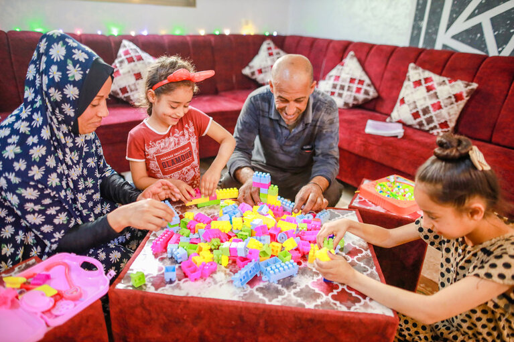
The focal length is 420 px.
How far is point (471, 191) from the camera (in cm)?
114.1
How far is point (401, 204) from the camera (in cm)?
165.3
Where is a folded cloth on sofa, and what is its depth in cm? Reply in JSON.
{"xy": [384, 128], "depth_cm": 251.4}
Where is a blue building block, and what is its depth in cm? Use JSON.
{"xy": [280, 271], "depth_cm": 121.8}
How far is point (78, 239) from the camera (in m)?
1.311
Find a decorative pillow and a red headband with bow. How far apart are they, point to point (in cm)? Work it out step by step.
Decorative pillow: at (431, 100), depth: about 246.6 cm
Red headband with bow: at (185, 77), depth: about 157.0 cm
Difference across the image: about 129.8 cm
Depth difference = 246.6 - 157.0 = 89.6 cm
Total distance = sqrt(difference across the image^2 + depth difference^2) = sqrt(129.8^2 + 89.6^2) = 157.7 cm
